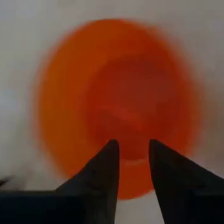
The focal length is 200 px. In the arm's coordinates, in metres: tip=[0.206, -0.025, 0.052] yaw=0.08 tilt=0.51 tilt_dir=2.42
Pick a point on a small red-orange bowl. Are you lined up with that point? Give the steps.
Small red-orange bowl: pixel (119, 93)
Where the gripper would land: (157, 137)
Error right in the picture ≈ -0.034 m
Error up in the picture ≈ 0.038 m
Picture right, in the arm's axes = (cos(yaw), sin(yaw)) = (cos(0.08), sin(0.08)) = (0.997, 0.080)
Picture up, in the arm's axes = (-sin(yaw), cos(yaw)) = (-0.080, 0.997)
Move = error right × picture right + error up × picture up = -0.034 × (0.997, 0.080) + 0.038 × (-0.080, 0.997) = (-0.037, 0.035) m
Goal = tip + move = (0.206, -0.025) + (-0.037, 0.035) = (0.169, 0.010) m
Length of the move = √((-0.037)² + 0.035²) = 0.051 m
Lined up (within 0.02 m)? 0.051 ≥ 0.02, so no
